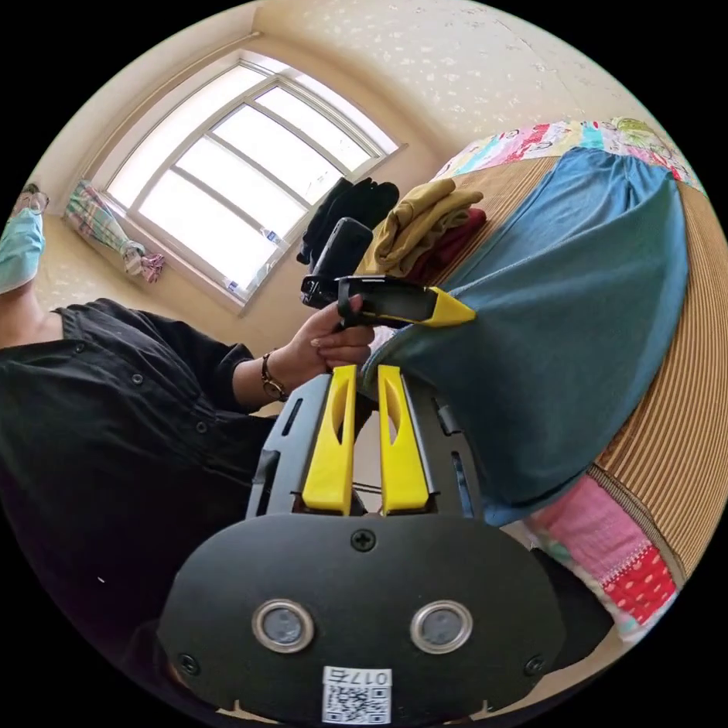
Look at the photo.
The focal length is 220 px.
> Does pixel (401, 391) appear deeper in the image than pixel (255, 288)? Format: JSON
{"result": false}
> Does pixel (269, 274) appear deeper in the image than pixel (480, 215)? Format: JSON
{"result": true}
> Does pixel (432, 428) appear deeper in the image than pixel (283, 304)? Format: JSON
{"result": false}
